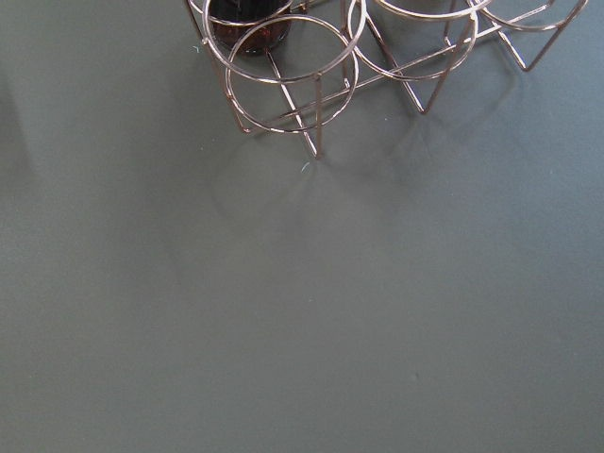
(1) The spot at pixel <75, 191>: less than 700 millimetres from camera?
Solution: Yes
(2) What's the z-distance of the spot at pixel <263, 132> from the camera? No need to be exact. Don't use digits.
Solution: Three hundred forty-nine millimetres
(3) In the actual world, the spot at pixel <440, 390> is how far from the spot at pixel <152, 276>? No need to be exact. Don't use digits.
Solution: Two hundred twenty-one millimetres
(4) Measured from the camera, is the spot at pixel <440, 390> farther than the spot at pixel <161, 130>?
Solution: No
